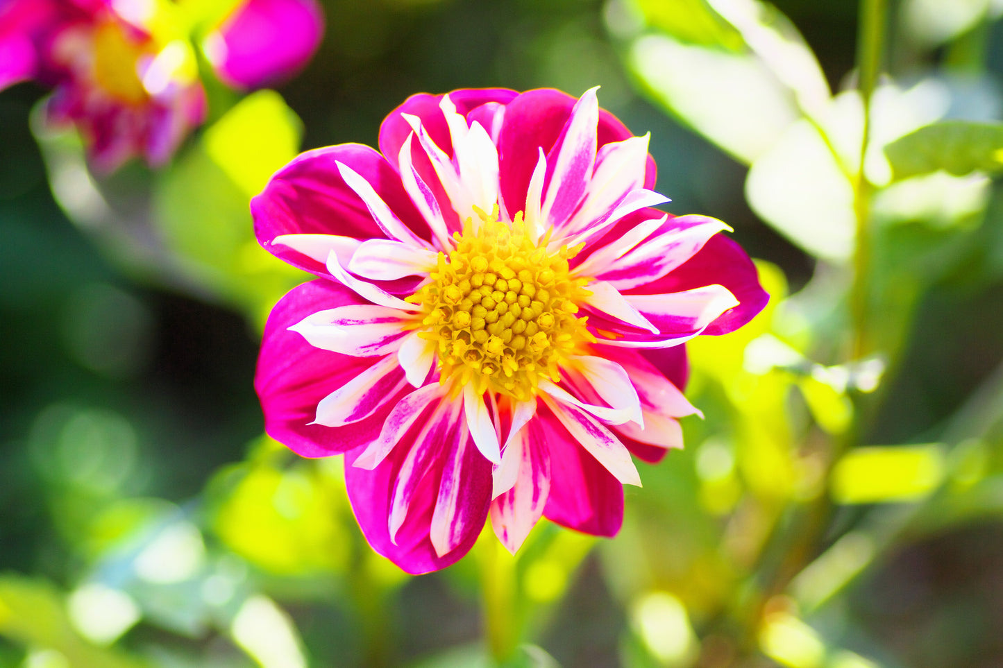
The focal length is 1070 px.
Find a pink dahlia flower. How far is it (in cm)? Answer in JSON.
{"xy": [487, 318], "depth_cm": 17.0}
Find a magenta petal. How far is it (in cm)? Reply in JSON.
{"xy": [309, 377], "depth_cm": 16.6}
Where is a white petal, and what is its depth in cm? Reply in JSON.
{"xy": [572, 161], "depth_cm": 16.4}
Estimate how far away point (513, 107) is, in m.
0.16
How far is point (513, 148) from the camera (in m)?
0.17
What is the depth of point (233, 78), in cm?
24.0
